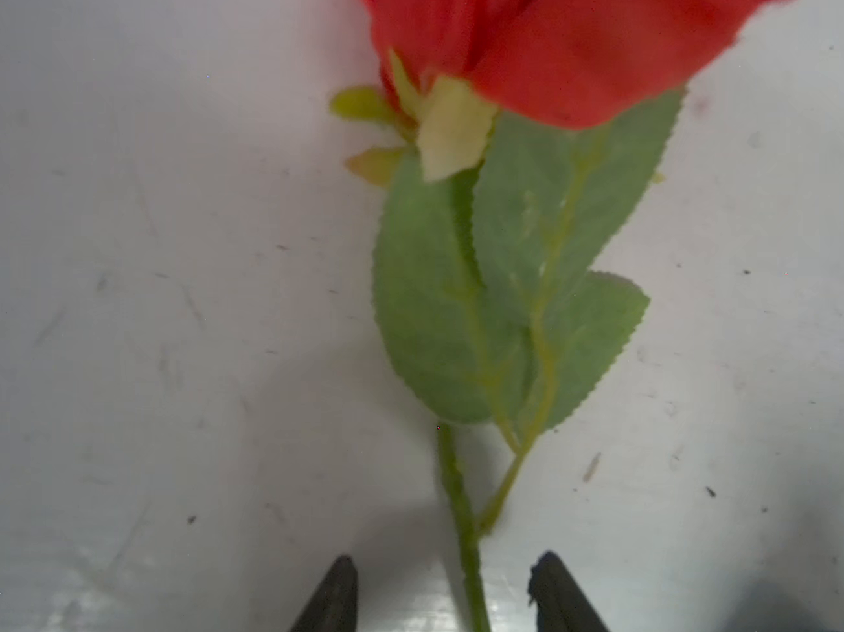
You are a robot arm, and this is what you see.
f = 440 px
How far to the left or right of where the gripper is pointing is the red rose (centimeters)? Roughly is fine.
right: 2 centimetres
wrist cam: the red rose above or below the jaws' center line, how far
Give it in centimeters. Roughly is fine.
up: 9 centimetres
